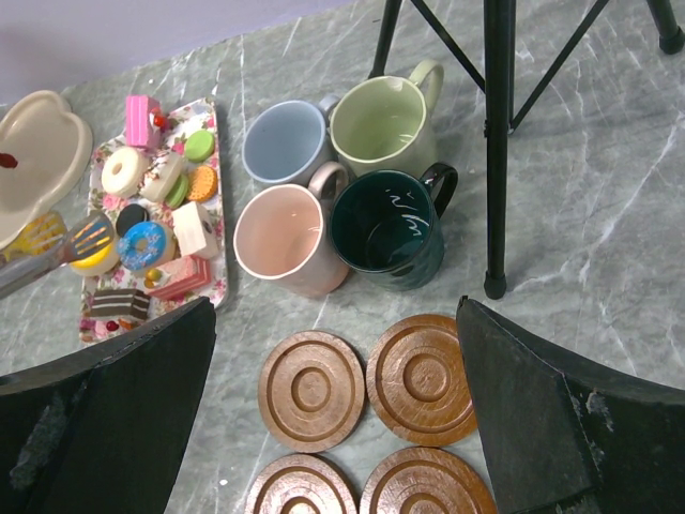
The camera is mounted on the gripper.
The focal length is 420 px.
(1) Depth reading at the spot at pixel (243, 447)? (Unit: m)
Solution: 0.408
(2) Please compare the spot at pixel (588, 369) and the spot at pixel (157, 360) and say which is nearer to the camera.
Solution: spot at pixel (588, 369)
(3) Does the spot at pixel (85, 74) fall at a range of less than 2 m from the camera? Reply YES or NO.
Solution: YES
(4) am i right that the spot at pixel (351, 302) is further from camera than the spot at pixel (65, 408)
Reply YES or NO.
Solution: YES
